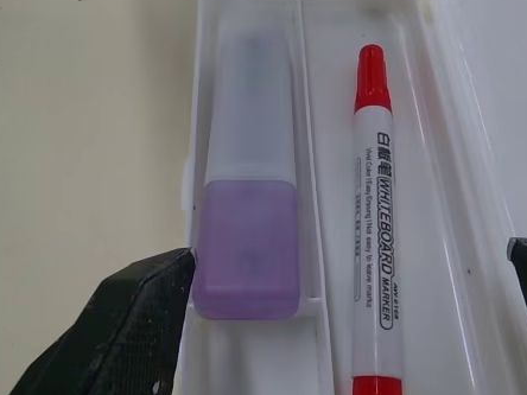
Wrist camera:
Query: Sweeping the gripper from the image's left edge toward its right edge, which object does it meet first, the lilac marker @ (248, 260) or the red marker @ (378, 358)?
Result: the lilac marker
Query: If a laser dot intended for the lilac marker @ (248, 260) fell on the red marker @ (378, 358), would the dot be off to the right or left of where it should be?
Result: right
